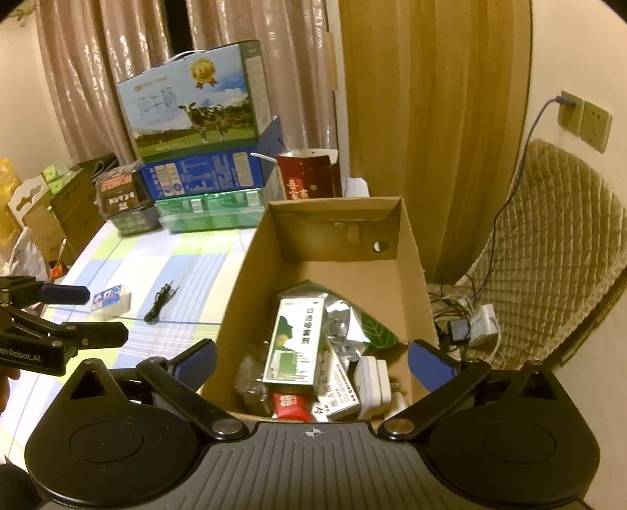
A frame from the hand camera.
does the spot at x=534, y=450 sit closer to the lens than the spot at x=280, y=240 does
Options: Yes | No
Yes
What's the z-distance of the spot at x=79, y=277 from the camera?
Options: 60.1 cm | 109.9 cm
60.1 cm
Tell me how far it is between the spot at x=534, y=450 and the spot at x=254, y=208.
Options: 39.8 cm | 60.7 cm
60.7 cm
